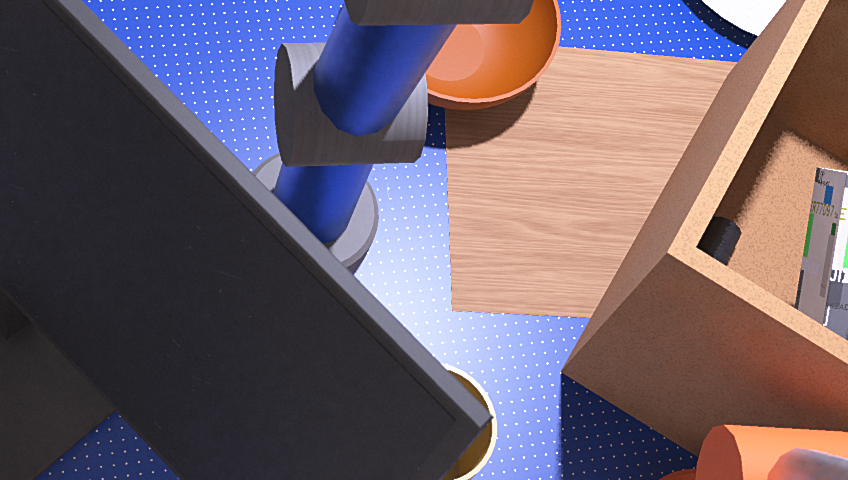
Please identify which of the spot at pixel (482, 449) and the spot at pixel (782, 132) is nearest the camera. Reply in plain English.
The spot at pixel (482, 449) is closer.
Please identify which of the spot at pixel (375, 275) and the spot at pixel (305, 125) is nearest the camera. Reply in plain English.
The spot at pixel (305, 125) is closer.
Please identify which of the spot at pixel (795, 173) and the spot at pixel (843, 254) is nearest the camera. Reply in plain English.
The spot at pixel (843, 254) is closer.
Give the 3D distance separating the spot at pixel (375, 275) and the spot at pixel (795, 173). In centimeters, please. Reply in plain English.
About 35.1 centimetres.
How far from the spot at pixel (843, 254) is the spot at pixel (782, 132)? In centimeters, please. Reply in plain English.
I'd say 24.7 centimetres.
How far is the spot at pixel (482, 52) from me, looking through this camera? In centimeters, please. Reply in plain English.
I'd estimate 123.8 centimetres.
